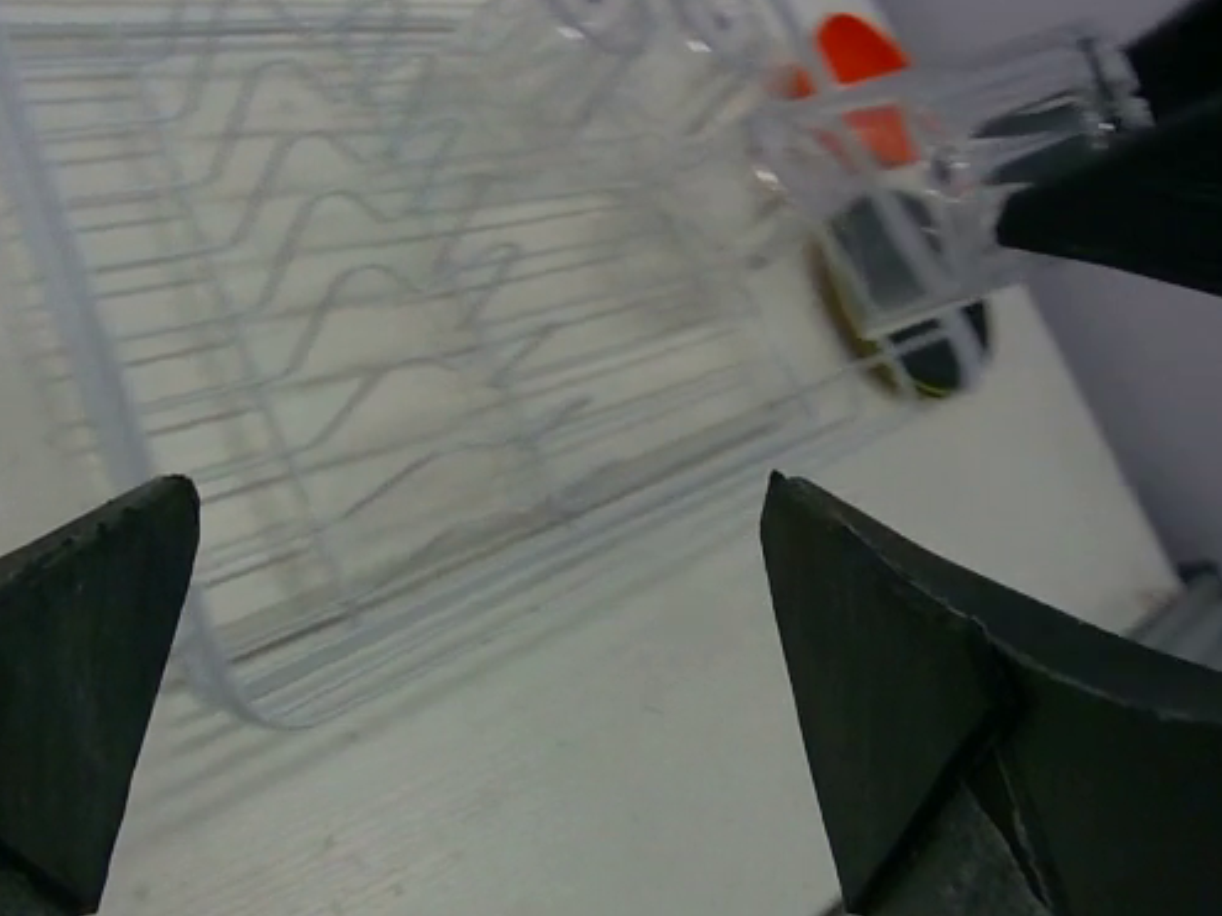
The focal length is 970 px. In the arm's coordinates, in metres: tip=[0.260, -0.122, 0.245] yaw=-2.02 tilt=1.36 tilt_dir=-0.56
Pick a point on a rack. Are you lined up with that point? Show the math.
Rack: pixel (443, 341)
Going straight down, the gripper lands at: (154, 727)
Offset right in the image: about 0.100 m
Offset up in the image: about 0.179 m
Image right, in the arm's axes = (cos(yaw), sin(yaw)) = (cos(-2.02), sin(-2.02)) = (-0.434, -0.901)
Image up, in the arm's axes = (-sin(yaw), cos(yaw)) = (0.901, -0.434)
Move = offset right * image right + offset up * image up = 0.100 * (-0.434, -0.901) + 0.179 * (0.901, -0.434) = (0.118, -0.168) m
Target = tip + move = (0.260, -0.122) + (0.118, -0.168) = (0.378, -0.290) m
Distance to move = sqrt(0.118^2 + (-0.168)^2) = 0.205 m
Lined up (within 0.02 m)? 0.205 >= 0.02, so no
